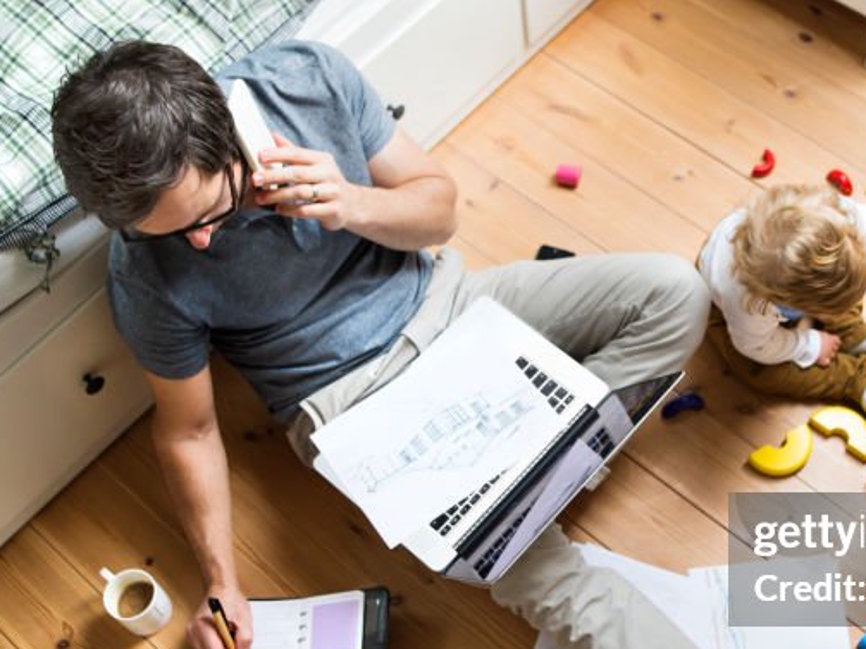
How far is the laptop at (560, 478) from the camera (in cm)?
137.3
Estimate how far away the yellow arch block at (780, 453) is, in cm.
164.1
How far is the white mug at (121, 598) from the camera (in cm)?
152.3
